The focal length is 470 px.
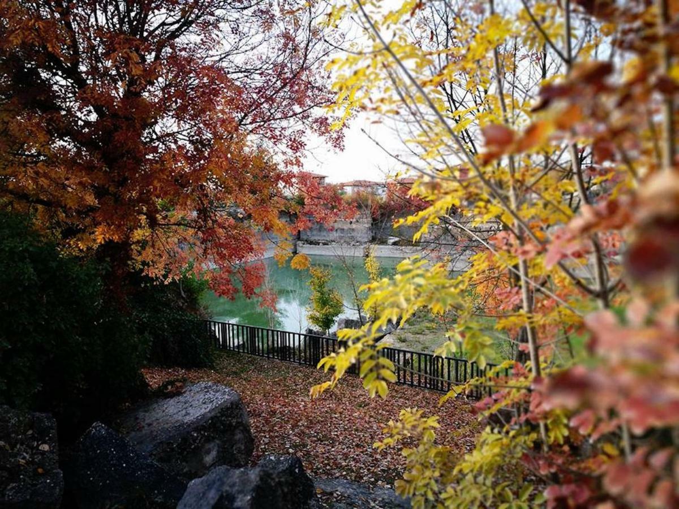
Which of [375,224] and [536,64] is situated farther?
[375,224]

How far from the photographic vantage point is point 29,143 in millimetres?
5816

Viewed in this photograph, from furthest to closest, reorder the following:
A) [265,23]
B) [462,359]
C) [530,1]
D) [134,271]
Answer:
1. [134,271]
2. [462,359]
3. [265,23]
4. [530,1]

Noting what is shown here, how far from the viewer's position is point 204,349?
11.5 m

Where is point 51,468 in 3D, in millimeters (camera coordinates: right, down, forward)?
(-2522, 1874, 4074)

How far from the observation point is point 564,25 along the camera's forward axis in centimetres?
160

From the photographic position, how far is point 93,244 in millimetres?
6664

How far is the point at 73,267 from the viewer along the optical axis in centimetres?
554

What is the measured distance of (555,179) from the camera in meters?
2.42

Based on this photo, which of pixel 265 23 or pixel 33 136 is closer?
pixel 33 136

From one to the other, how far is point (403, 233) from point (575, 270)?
30985 millimetres

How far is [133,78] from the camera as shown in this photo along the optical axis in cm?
611

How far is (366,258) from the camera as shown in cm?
1587

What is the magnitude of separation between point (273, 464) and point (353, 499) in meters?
1.22

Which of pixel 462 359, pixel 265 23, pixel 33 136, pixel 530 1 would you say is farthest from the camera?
pixel 462 359

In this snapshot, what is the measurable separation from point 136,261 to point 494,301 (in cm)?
633

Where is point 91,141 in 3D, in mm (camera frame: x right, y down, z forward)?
(-3124, -1429, 5863)

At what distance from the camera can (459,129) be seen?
3.08 m

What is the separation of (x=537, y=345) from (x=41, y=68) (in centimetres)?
674

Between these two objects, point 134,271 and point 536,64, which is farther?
point 134,271

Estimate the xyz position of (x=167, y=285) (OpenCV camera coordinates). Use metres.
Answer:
(-4.46, 0.80, 12.06)

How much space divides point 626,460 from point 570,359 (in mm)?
782

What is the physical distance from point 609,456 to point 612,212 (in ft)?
3.31
